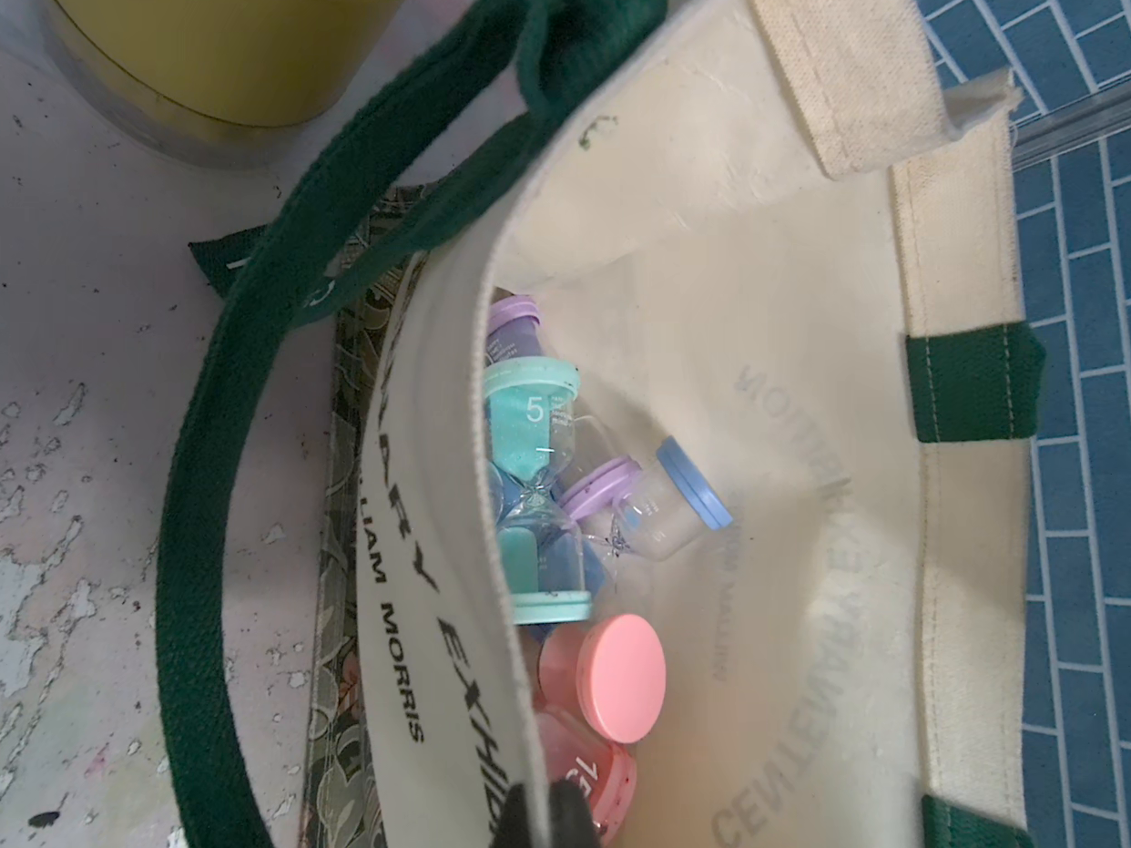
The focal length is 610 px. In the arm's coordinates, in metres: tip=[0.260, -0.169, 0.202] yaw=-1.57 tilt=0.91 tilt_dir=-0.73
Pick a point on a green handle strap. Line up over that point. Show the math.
Green handle strap: at (566, 18)
Going straight down, the gripper lands at: (231, 624)
Gap right in the image ≈ -0.009 m (measured parallel to the ground, though from here the point appears right of the landing spot)
Gap up in the image ≈ 0.108 m
Image right, in the arm's axes = (cos(yaw), sin(yaw)) = (cos(-1.57), sin(-1.57)) = (0.001, -1.000)
Image up, in the arm's axes = (-sin(yaw), cos(yaw)) = (1.000, 0.001)
Move = gap right * image right + gap up * image up = -0.009 * (0.001, -1.000) + 0.108 * (1.000, 0.001) = (0.108, 0.009) m
Goal = tip + move = (0.260, -0.169) + (0.108, 0.009) = (0.368, -0.160) m
Distance to move = sqrt(0.108^2 + 0.009^2) = 0.108 m
Lined up already (within 0.02 m)? 0.108 >= 0.02, so no
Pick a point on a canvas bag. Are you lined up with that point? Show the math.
Canvas bag: at (803, 166)
Going straight down, the gripper lands at: (231, 624)
Gap right in the image ≈ 0.098 m
Gap up in the image ≈ 0.133 m
Image right, in the arm's axes = (cos(yaw), sin(yaw)) = (cos(-1.57), sin(-1.57)) = (0.001, -1.000)
Image up, in the arm's axes = (-sin(yaw), cos(yaw)) = (1.000, 0.001)
Move = gap right * image right + gap up * image up = 0.098 * (0.001, -1.000) + 0.133 * (1.000, 0.001) = (0.133, -0.098) m
Goal = tip + move = (0.260, -0.169) + (0.133, -0.098) = (0.393, -0.267) m
Distance to move = sqrt(0.133^2 + (-0.098)^2) = 0.165 m
Lined up (within 0.02 m)? 0.165 >= 0.02, so no
